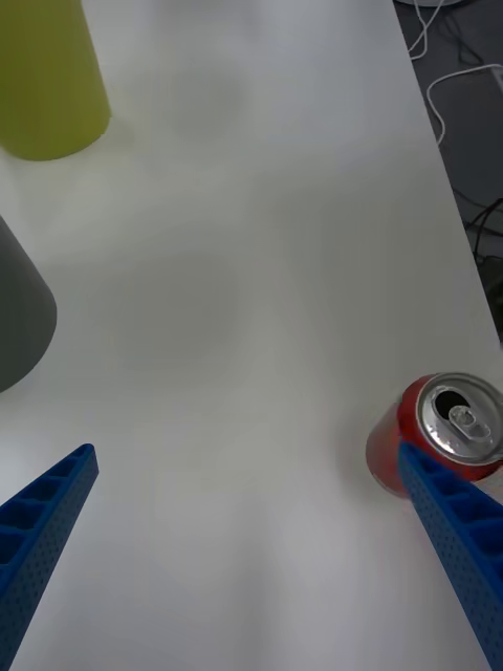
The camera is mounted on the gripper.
I want to know how far the spot at (x=111, y=624) is from the camera. approx. 299 millimetres
How far off is the spot at (x=445, y=278) from the can seen at (x=440, y=434)? approx. 244 millimetres
Find the distance between the spot at (x=214, y=470) and the spot at (x=111, y=624). approx. 130 millimetres
